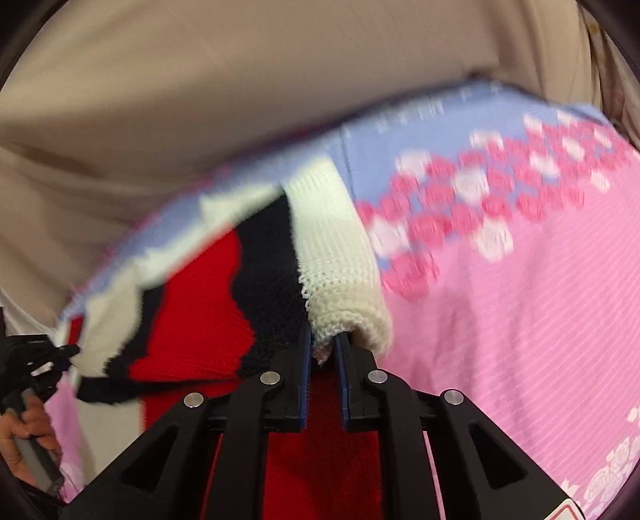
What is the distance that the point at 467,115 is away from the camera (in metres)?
0.227

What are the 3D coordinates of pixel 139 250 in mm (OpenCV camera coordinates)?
(-345, -34, 376)

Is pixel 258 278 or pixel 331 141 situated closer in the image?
pixel 258 278

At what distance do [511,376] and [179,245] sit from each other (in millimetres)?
363

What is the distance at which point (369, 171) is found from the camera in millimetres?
233

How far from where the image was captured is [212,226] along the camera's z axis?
10.02 inches

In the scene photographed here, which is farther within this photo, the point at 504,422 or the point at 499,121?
the point at 499,121

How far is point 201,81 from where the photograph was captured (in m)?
0.200

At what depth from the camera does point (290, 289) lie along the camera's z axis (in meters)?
0.145

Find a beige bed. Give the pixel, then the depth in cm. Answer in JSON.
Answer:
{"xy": [200, 100], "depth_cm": 22.7}

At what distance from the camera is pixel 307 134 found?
347mm

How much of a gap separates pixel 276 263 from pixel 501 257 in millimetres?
156

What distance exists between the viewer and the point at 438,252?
16.1 cm

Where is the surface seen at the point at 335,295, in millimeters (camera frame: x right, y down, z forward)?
(6, 13, 121)

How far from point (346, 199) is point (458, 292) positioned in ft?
0.343

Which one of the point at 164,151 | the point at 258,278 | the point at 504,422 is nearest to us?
the point at 504,422

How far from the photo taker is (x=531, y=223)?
0.458 ft

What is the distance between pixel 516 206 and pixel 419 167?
0.100 m
